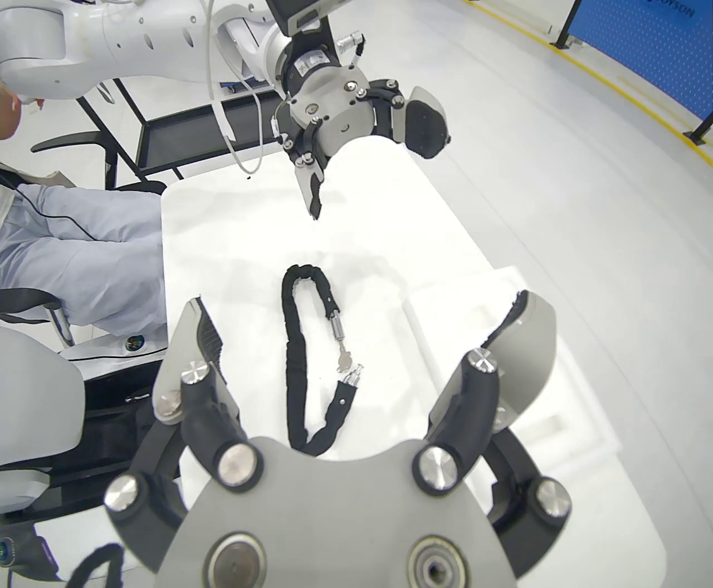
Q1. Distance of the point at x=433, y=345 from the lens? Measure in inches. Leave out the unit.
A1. 15.7

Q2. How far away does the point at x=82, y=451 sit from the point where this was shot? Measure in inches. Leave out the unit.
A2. 22.7

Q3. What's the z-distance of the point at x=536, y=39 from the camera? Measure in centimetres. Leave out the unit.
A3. 230.0

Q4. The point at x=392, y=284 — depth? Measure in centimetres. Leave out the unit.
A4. 49.3

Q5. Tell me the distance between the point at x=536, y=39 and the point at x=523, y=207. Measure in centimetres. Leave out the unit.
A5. 239.4

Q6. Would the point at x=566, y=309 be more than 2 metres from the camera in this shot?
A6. nope

